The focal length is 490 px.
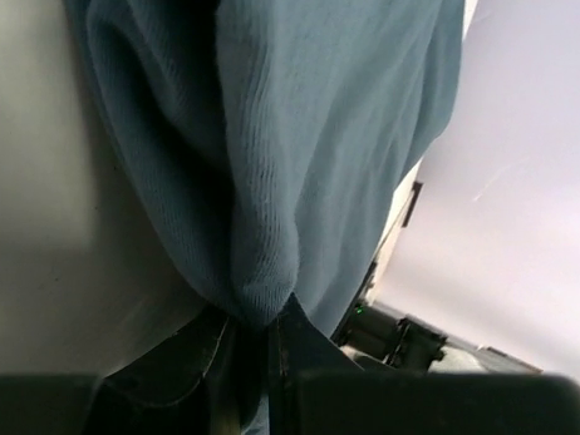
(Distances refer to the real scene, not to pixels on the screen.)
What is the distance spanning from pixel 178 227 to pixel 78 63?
0.040 m

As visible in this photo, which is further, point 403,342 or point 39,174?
point 403,342

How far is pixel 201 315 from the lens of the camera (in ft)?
0.361

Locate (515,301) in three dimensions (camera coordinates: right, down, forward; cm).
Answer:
(41.0, 15.4, 89.5)

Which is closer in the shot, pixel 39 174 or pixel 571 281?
pixel 39 174

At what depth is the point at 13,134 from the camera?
0.076 meters

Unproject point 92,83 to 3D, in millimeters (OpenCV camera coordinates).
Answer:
(-36, -24, 88)

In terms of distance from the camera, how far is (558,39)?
0.650 m

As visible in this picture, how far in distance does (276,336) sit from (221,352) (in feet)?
0.040

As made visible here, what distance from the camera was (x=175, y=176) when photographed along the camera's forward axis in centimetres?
10.6

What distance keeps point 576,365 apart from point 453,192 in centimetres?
41.6

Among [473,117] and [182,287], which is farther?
[473,117]

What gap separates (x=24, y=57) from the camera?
2.87 inches

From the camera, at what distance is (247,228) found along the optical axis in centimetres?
11.3

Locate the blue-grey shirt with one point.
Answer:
[283,114]

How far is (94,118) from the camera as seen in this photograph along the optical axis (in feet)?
0.301

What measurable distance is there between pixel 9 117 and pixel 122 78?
0.022 m

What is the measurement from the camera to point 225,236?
0.118 metres
